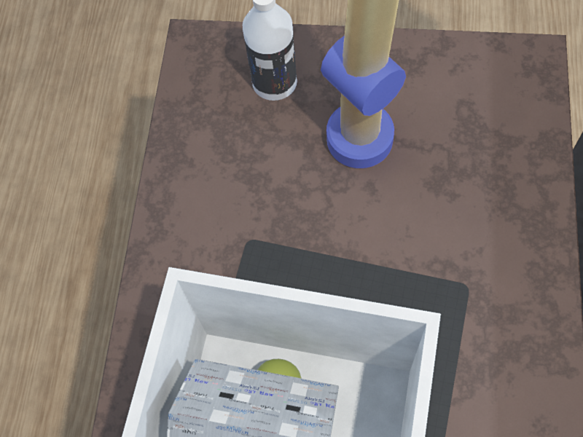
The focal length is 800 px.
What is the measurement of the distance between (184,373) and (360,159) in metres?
0.394

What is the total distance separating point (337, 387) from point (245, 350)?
199mm

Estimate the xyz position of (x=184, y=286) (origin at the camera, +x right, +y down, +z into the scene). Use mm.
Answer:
(-121, 76, 892)

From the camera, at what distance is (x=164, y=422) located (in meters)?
0.919

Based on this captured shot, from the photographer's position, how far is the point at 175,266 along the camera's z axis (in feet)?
3.673

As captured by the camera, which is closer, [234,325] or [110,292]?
[234,325]

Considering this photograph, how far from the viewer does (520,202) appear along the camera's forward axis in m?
1.131

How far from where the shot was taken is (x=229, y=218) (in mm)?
1145

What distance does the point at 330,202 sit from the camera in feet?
3.764

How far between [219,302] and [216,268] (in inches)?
7.71

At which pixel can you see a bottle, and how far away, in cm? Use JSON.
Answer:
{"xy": [270, 49], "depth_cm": 110.6}

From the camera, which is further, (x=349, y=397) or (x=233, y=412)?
(x=349, y=397)

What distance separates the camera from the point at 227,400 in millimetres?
855

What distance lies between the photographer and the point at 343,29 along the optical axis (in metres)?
1.271

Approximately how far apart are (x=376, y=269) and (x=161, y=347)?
36.3cm

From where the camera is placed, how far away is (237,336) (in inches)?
41.39

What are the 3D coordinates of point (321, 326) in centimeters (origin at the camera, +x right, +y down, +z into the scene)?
(3.5, 12.6, 92.9)

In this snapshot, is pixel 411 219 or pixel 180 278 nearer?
pixel 180 278
